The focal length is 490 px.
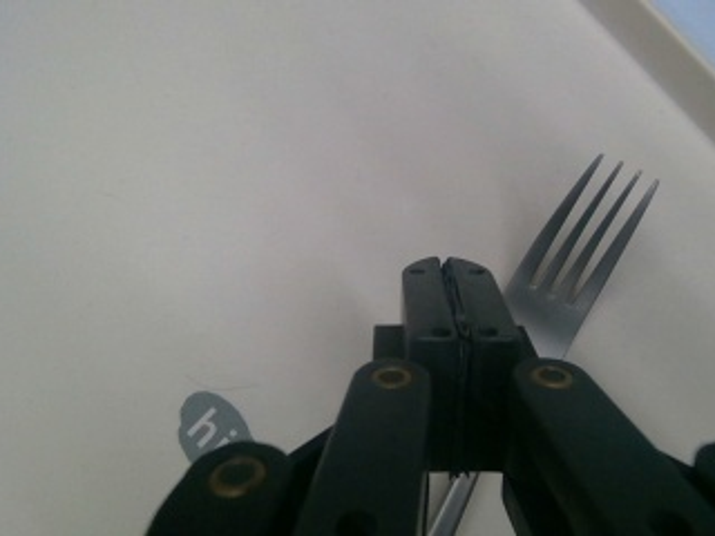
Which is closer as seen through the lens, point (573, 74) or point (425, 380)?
point (425, 380)

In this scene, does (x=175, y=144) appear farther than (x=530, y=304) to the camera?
Yes

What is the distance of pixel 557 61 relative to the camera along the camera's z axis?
15.6cm

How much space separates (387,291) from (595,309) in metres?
0.063

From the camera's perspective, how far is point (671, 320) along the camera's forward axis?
137 mm

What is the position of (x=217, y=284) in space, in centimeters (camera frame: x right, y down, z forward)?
(-4.2, 0.5, 15.3)

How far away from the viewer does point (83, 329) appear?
0.154 metres

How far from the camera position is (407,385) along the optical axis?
0.223 ft

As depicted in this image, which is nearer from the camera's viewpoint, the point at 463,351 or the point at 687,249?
the point at 463,351

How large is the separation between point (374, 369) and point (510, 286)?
0.266 feet

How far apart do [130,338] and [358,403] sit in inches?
4.33

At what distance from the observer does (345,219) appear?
0.153 metres

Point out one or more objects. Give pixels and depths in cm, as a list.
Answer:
- flat metal fork (553,307): 13.9 cm

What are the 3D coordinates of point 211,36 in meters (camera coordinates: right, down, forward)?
(-0.049, -0.079, 0.170)

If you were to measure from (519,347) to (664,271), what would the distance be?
9.6cm

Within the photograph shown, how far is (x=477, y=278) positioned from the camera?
0.091 m

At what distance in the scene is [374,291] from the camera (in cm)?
14.8

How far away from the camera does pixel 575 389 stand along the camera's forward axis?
64mm
